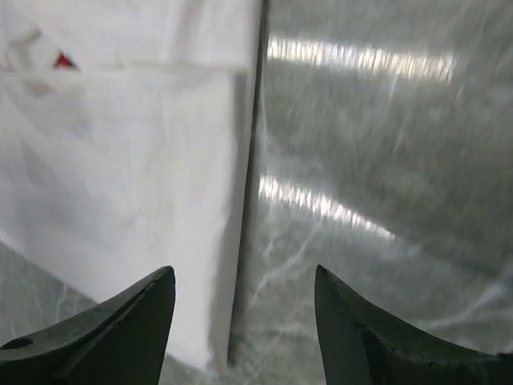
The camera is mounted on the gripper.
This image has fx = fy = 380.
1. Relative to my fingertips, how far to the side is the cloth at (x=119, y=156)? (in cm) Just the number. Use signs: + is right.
-9.3
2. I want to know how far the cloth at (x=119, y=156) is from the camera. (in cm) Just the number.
26.8
